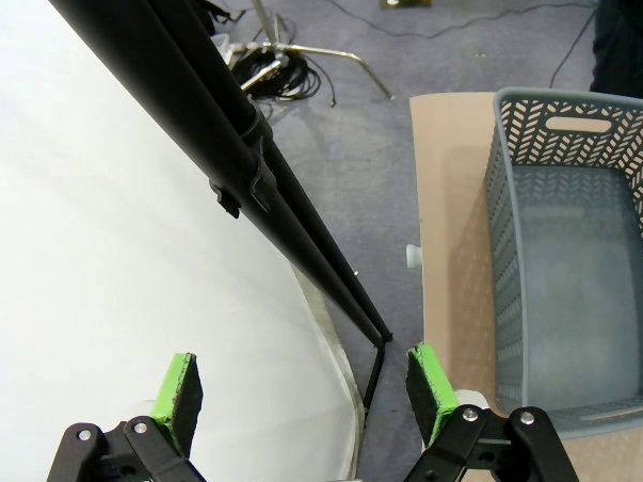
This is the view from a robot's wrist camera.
Out of the surface at (252, 259) and the black stand pole @ (208, 148), the one further from the camera is the surface at (252, 259).
The surface at (52, 268) appears at a camera distance of 28.9 cm.
Seen from the camera, the surface at (44, 410) lies at a depth of 20.9 cm.
The surface at (289, 342) sits 87.8 cm from the camera.
